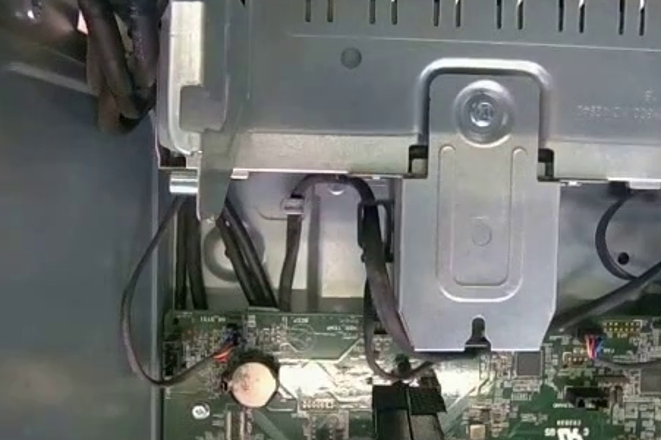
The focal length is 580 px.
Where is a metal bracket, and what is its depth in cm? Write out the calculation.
Pixel: (479, 220)
Opposite edges: (476, 317), (481, 76)
Size in pixels = sqrt((481 - 476)**2 + (317 - 76)**2) = 241 px
Physical size ~ 7.3 cm
Depth = focal length * physical size / size in pixels = 580 * 7.3 / 241 = 17.6 cm
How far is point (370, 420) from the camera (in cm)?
26.2
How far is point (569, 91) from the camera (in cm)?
17.8
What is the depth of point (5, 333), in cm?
13.5
